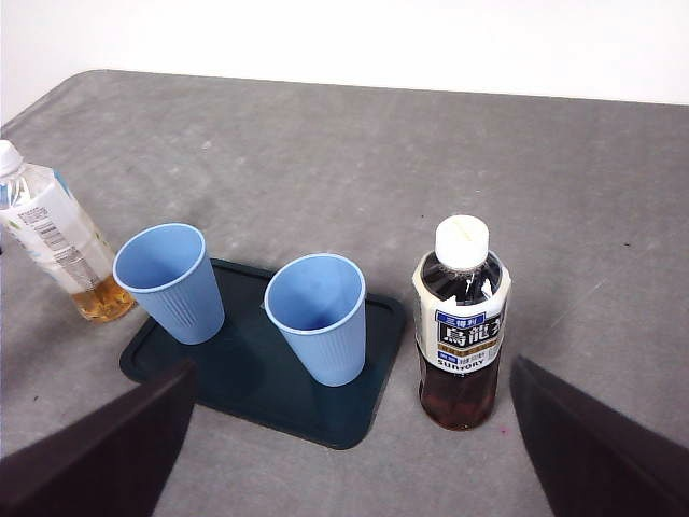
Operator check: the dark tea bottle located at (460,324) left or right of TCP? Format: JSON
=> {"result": "right"}
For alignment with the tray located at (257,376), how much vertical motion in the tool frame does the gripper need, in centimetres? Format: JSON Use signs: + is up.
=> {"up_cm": -20.2}
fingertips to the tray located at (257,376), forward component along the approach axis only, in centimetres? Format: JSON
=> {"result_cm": 28.7}
